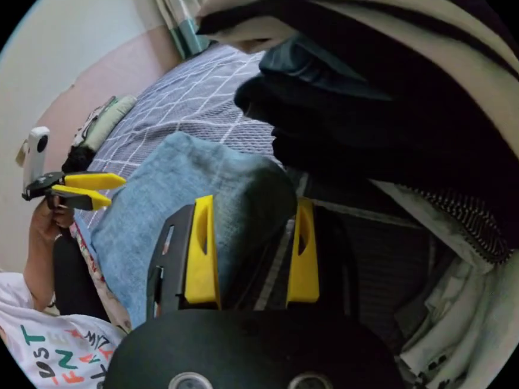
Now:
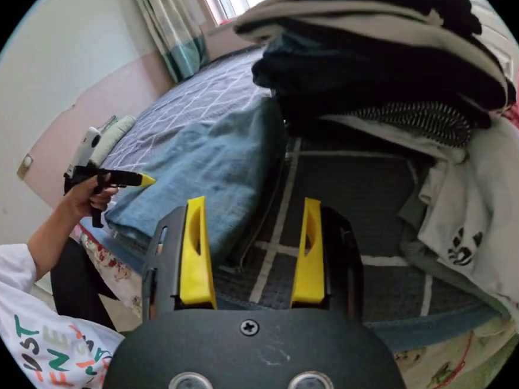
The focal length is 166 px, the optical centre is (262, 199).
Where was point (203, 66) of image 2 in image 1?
[211, 43]
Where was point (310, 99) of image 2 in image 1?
[327, 150]
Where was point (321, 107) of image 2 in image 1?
[341, 161]
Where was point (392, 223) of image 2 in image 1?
[385, 320]
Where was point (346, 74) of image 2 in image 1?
[399, 138]
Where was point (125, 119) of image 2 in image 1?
[125, 99]
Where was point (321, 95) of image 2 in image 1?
[346, 150]
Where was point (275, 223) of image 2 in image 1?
[259, 294]
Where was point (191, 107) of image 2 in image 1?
[191, 95]
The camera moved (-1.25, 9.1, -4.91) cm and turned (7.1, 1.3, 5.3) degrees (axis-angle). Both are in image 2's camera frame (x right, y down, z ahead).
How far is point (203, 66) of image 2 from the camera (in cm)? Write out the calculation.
In image 1: (211, 43)
Lens distortion: too large to triangulate
Depth ≈ 140.3 cm
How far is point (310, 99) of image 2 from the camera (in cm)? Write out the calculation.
In image 1: (327, 150)
Lens distortion: too large to triangulate
Depth ≈ 17.1 cm
